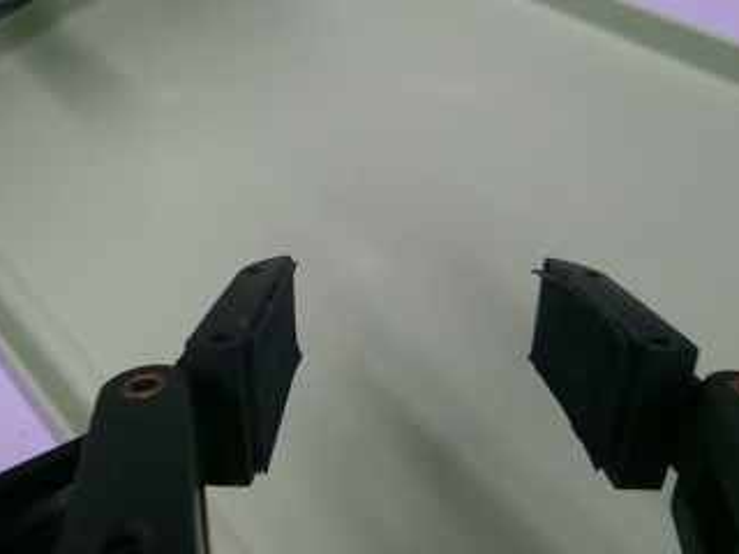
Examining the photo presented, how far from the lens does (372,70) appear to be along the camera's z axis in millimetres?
225

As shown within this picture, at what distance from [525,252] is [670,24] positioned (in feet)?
0.404

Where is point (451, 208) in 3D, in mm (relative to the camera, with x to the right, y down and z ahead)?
(31, -25, 187)

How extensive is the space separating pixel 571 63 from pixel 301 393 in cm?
17.9

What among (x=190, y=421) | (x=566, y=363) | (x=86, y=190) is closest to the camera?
(x=190, y=421)

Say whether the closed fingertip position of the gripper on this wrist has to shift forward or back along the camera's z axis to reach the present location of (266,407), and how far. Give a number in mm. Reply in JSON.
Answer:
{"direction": "back", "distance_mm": 33}

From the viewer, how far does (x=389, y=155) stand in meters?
0.201

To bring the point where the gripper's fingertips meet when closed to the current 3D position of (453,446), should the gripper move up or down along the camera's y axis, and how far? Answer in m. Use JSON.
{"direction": "down", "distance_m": 0.044}

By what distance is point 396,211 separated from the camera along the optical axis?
0.189 m

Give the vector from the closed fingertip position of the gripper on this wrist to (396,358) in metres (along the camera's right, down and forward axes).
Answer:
(-0.001, 0.020, 0.050)

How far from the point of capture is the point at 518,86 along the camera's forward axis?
0.213m

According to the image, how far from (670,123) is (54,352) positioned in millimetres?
245

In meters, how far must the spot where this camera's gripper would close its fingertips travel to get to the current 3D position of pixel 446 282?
0.063

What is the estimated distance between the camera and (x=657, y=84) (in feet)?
0.676

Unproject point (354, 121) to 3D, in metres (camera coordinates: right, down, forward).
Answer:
(-0.006, -0.066, 0.211)

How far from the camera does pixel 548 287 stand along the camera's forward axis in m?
0.095

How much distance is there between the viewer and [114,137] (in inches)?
8.61

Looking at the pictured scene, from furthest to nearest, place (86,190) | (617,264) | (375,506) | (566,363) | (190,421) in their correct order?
(86,190)
(617,264)
(375,506)
(566,363)
(190,421)

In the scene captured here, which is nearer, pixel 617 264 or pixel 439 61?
pixel 617 264

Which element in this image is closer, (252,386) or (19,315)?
(252,386)

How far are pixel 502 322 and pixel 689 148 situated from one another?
0.342 feet

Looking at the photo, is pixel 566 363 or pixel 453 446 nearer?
pixel 566 363

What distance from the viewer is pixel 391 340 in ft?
0.542

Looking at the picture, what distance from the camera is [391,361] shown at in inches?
6.37

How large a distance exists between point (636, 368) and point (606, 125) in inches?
6.18

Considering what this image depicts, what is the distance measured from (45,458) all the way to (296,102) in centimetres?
18.3

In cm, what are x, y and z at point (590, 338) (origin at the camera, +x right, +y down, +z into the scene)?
(3.6, 1.0, 8.2)
